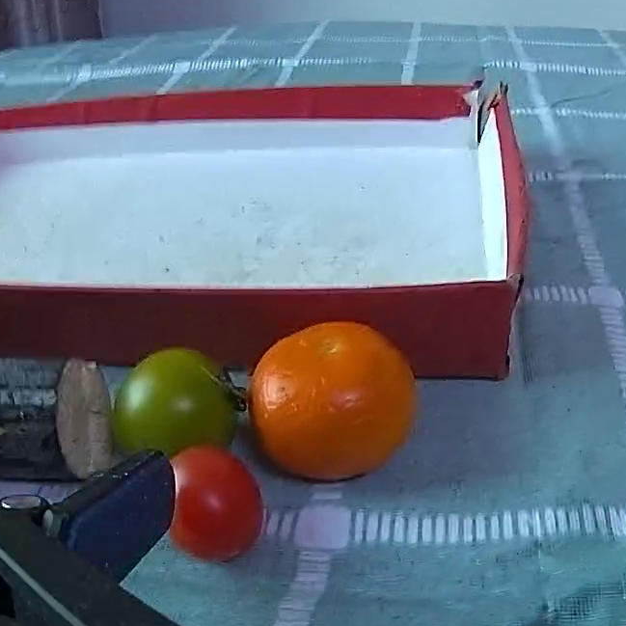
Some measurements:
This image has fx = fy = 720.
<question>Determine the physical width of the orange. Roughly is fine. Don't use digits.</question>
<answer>Four centimetres.</answer>
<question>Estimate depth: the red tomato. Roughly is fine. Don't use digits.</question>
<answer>Sixteen centimetres.</answer>
